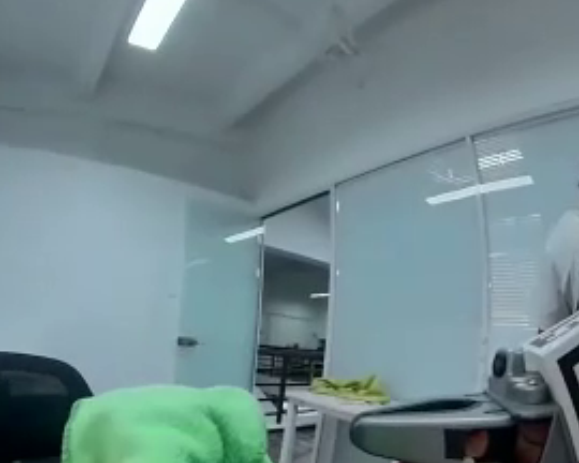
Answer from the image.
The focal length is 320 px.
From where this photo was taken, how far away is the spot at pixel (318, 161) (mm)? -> Approx. 3053 millimeters
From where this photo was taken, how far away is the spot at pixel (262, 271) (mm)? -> Approx. 3373 millimeters
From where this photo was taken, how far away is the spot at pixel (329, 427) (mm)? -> Approx. 2165 millimeters
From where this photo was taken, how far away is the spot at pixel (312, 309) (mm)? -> Approx. 3781 millimeters
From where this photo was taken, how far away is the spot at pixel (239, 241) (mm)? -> Approx. 3263 millimeters
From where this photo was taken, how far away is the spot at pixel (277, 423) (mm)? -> Approx. 3231 millimeters
